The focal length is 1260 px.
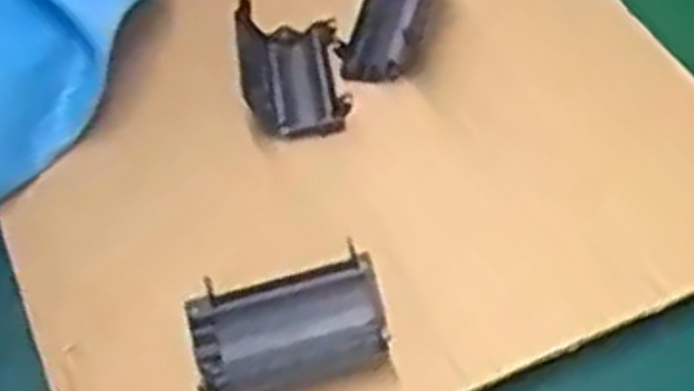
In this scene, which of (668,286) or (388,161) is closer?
(668,286)

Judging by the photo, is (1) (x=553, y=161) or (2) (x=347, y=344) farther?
(1) (x=553, y=161)

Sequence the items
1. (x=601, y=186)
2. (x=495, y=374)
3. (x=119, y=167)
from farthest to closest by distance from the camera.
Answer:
(x=119, y=167), (x=601, y=186), (x=495, y=374)

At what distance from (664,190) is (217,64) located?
217mm

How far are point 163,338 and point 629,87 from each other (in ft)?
0.708

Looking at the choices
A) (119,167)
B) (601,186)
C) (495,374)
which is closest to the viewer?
(495,374)

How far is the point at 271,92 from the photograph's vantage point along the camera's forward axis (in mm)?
575

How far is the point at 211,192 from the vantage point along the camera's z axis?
0.552 meters

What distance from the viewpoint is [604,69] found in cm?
52.9

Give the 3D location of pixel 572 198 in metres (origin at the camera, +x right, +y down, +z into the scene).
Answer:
(0.091, 0.001, 0.502)

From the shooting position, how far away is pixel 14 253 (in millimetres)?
541

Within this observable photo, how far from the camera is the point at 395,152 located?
0.537 meters

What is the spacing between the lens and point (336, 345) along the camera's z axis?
469mm

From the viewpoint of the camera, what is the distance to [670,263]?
473 millimetres

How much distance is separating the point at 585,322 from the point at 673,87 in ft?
0.378

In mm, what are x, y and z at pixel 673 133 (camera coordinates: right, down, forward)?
(133, -25, 506)

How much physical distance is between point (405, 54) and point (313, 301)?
5.89 inches

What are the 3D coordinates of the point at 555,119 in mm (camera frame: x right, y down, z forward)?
(88, -32, 527)

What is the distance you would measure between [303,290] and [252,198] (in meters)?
0.074

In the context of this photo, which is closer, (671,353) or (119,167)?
(671,353)

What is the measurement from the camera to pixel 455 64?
56.7 cm

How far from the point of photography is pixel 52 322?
1.677 feet

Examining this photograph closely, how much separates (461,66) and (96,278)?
0.184 m
